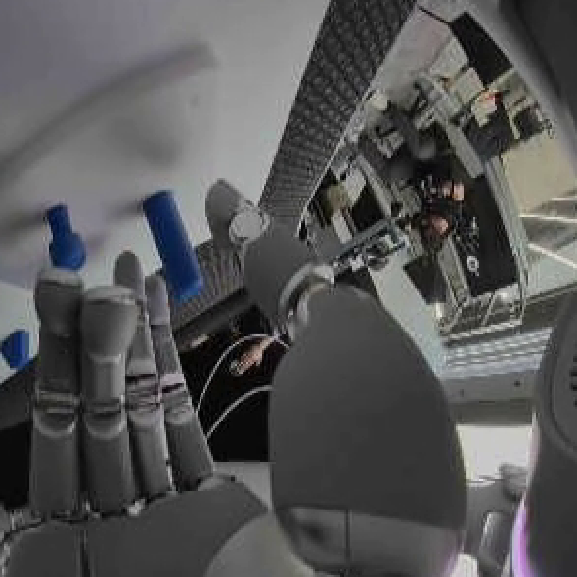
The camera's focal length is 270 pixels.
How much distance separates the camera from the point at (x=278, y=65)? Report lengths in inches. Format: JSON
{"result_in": 3.8}
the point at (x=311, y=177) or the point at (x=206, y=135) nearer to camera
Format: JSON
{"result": "point at (x=206, y=135)"}
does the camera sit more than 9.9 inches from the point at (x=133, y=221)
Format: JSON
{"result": false}
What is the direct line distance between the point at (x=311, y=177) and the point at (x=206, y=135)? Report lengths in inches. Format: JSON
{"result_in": 6.7}
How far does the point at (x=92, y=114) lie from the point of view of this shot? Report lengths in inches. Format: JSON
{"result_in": 2.3}
